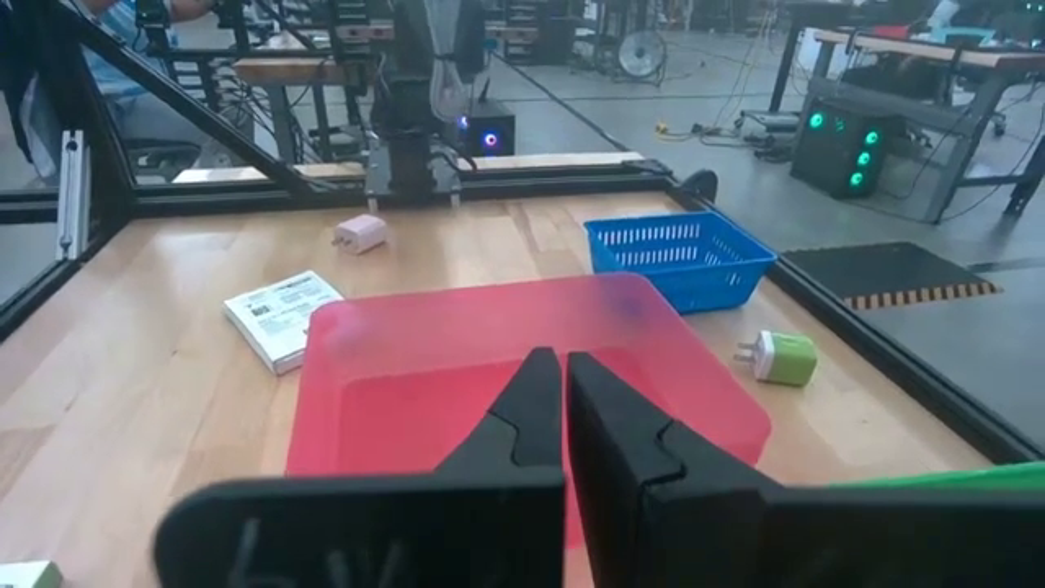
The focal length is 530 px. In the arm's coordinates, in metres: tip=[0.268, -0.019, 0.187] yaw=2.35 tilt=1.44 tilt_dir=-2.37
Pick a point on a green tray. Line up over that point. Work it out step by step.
Green tray: pixel (996, 476)
Where the gripper would land: below the image
Error right in the image ≈ 0.247 m
Error up in the image ≈ 0.115 m
Image right, in the arm's axes = (cos(yaw), sin(yaw)) = (cos(2.35), sin(2.35)) = (-0.703, 0.711)
Image up, in the arm's axes = (-sin(yaw), cos(yaw)) = (-0.711, -0.703)
Move = error right × image right + error up × image up = 0.247 × (-0.703, 0.711) + 0.115 × (-0.711, -0.703) = (-0.255, 0.095) m
New position = tip + move = (0.268, -0.019) + (-0.255, 0.095) = (0.013, 0.076) m
Distance to move = √((-0.255)² + 0.095²) = 0.272 m
Already lined up (within 0.02 m)? 0.272 ≥ 0.02, so no
